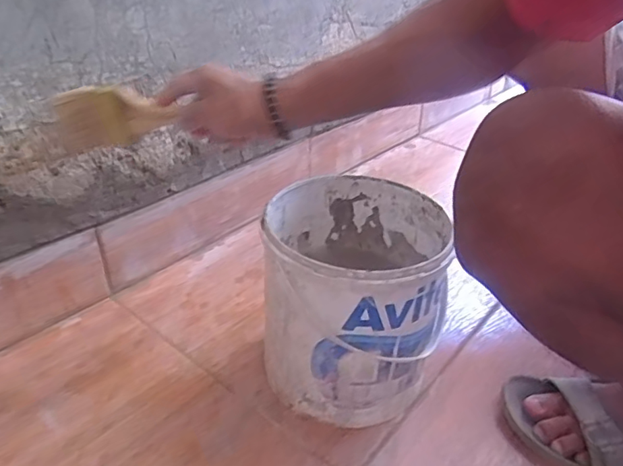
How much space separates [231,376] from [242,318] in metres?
0.092

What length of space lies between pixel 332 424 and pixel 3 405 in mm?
321

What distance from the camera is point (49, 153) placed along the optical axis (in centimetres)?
52.5

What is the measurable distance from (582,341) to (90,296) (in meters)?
0.537

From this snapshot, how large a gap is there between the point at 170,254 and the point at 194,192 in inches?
3.61

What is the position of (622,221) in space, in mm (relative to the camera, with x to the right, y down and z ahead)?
(158, -6, 263)

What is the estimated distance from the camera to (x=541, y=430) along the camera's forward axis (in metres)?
0.494

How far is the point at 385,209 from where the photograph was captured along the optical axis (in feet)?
1.858

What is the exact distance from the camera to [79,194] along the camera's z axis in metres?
0.568

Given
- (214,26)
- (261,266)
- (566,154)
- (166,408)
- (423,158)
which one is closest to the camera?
(566,154)

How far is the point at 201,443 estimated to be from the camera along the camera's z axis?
48.6 cm

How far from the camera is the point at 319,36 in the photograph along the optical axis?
782 mm

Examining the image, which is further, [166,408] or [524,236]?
[166,408]

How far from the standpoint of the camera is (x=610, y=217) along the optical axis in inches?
10.31

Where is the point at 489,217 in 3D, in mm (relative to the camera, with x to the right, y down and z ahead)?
(97, -9, 283)

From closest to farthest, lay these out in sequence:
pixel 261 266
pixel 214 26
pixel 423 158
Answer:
pixel 214 26, pixel 261 266, pixel 423 158

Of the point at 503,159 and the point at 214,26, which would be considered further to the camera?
the point at 214,26

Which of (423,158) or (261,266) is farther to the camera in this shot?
(423,158)

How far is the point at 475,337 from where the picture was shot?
632 mm

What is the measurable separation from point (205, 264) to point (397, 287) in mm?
371

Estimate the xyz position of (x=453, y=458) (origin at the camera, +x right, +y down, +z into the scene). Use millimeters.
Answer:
(133, 213, 487)

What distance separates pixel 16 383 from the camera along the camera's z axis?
0.526 metres

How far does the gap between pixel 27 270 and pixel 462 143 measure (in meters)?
0.878
